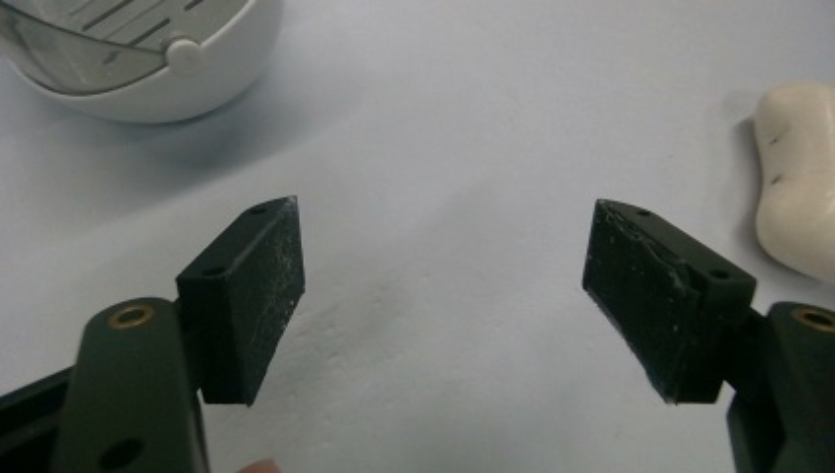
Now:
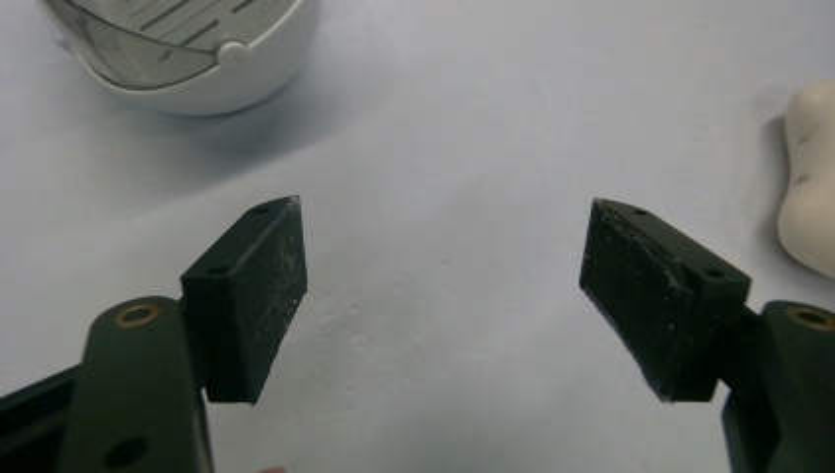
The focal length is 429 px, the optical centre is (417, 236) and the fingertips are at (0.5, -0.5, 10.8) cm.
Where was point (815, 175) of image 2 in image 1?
[789, 175]
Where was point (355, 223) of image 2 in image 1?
[329, 236]
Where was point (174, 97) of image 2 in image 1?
[119, 102]
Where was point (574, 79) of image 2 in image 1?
[549, 83]
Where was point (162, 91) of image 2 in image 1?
[105, 96]
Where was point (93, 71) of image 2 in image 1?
[26, 77]
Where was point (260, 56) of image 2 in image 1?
[215, 55]
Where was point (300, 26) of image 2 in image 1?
[258, 24]
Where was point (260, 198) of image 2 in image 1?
[230, 209]
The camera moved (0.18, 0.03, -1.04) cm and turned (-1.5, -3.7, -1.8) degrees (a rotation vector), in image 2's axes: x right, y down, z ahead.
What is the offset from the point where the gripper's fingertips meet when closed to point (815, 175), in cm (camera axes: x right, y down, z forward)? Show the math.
Same point in image 1: (789, 175)
Lens distortion: small
Without the rotation = (789, 175) rotated by (1.5, 3.7, 1.8) degrees = (844, 172)
Shift in x = 844 − 815 = 29 px
Pixels from centre = 844 − 417 = 427 px
Depth = (focal length × move right − pixels from centre × move ahead) ÷ shift = (429 × 0.18 − 427 × (-1.04)) ÷ 29 = (77.22 − (-444.08)) ÷ 29 = 521.3 ÷ 29 = 18.0 cm
Right of the camera ≈ 16.9 cm
Down from the camera ≈ -2.6 cm
From the fingertips = (right, down, depth) − fingertips = (16.9, -2.6, 18.0) − (0.5, -0.5, 10.8) = (16.4, -2.1, 7.2) cm
Would the fingertips close on that exact spot? no
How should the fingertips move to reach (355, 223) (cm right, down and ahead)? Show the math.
Same point in image 1: (329, 236)
Lens distortion: small
Without the rotation = (329, 236) rotated by (1.5, 3.7, 1.8) degrees = (358, 223)
Shift in x = 358 − 355 = 3 px, too small to triangulate
Estimated depth ≈ 16.4 cm
Right of the camera = (x − centre x) × depth ÷ focal length = (355 − 417) × 16.4 ÷ 429 = -2.4 cm
Down from the camera = (y − centre y) × depth ÷ focal length = (223 − 236) × 16.4 ÷ 429 = -0.5 cm
From the fingertips = (right, down, depth) − fingertips = (-2.4, -0.5, 16.4) − (0.5, -0.5, 10.8) = (-2.9, 0.0, 5.6) cm
Would the fingertips close on that exact spot? no
